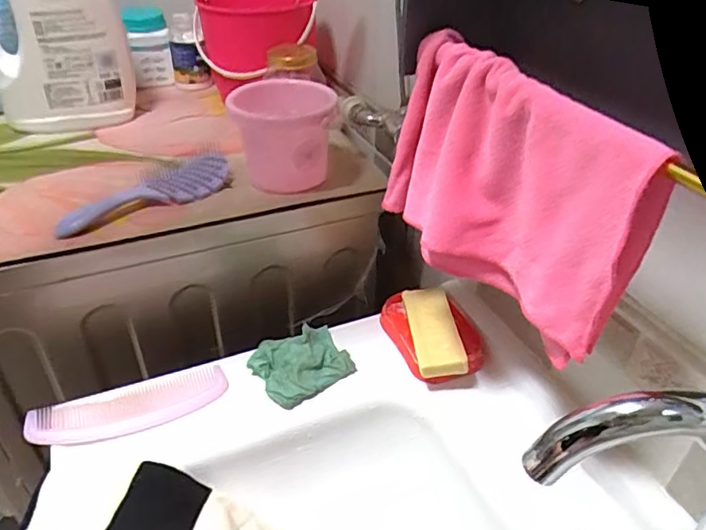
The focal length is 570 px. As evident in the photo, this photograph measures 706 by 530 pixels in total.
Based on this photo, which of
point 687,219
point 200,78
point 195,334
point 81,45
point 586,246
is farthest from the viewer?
point 200,78

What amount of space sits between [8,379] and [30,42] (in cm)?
53.3

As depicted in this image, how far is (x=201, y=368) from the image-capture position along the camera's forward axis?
0.648m

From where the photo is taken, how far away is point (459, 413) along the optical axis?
62.5 cm

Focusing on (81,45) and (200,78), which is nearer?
(81,45)

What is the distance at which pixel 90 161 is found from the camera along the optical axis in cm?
78.0

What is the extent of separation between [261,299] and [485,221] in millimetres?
377

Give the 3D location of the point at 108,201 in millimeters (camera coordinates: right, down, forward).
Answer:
(-280, -73, 652)

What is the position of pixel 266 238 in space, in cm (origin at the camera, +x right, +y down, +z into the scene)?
(-10.6, -3.2, 69.5)

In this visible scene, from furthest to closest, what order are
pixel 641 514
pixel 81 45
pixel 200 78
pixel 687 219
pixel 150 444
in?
1. pixel 200 78
2. pixel 81 45
3. pixel 150 444
4. pixel 641 514
5. pixel 687 219

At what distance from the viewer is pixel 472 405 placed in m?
0.625

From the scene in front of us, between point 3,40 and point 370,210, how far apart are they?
63.4cm

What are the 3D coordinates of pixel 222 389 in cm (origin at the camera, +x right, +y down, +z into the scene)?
(-14.3, 13.6, 62.1)

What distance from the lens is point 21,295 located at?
60.1cm

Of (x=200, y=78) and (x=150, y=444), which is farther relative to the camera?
(x=200, y=78)

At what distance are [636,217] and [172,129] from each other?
0.709 meters

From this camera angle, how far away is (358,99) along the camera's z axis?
0.730m

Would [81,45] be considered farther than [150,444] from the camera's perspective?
Yes

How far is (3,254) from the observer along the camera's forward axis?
1.922ft

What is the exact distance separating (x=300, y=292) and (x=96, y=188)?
0.298 m

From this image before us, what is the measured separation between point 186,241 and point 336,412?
26.1 centimetres

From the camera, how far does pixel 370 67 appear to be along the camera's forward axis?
3.048 feet

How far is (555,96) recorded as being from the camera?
1.266ft
